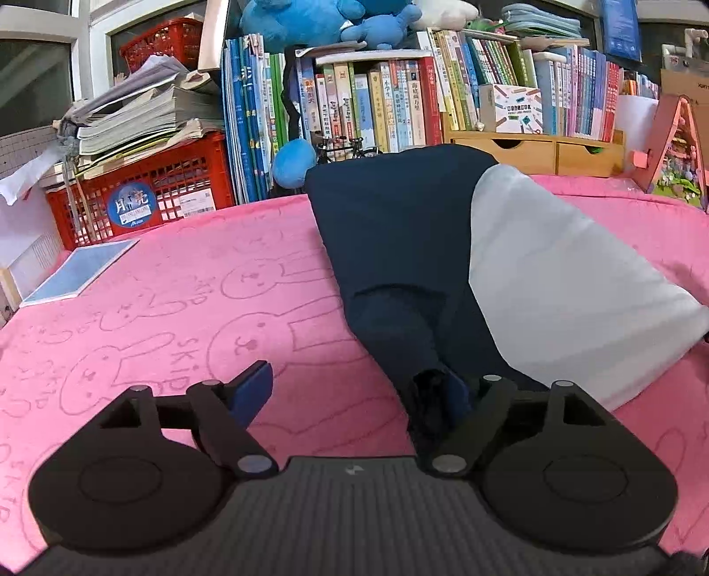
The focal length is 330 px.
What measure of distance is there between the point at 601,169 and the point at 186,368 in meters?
0.801

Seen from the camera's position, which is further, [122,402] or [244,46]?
[244,46]

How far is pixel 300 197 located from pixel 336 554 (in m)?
0.483

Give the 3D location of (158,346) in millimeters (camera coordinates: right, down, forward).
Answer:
(-141, 43, 208)

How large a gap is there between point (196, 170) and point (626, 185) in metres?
0.791

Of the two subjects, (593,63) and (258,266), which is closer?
(258,266)

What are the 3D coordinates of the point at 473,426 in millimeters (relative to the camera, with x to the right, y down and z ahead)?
(28, 33, 70)

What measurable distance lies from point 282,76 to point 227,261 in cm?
31.9

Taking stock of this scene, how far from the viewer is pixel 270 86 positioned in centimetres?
43.3

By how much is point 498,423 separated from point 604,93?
0.849m

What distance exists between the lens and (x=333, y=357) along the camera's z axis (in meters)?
0.187

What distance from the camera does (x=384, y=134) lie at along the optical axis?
53.4 centimetres

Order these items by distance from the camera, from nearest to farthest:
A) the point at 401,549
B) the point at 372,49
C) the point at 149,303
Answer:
the point at 401,549
the point at 149,303
the point at 372,49

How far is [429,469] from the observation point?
0.058 metres

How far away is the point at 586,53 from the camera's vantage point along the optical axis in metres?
0.458

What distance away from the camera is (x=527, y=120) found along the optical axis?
0.500 metres

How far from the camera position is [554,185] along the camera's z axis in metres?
0.475

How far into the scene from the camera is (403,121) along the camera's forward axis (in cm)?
52.0

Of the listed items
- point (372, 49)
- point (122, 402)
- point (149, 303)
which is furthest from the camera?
point (372, 49)

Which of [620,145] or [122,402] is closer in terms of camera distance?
[122,402]

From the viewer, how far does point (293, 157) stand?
1.499 feet

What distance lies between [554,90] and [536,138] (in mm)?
134

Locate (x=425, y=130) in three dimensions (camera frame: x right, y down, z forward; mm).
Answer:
(125, -272, 522)
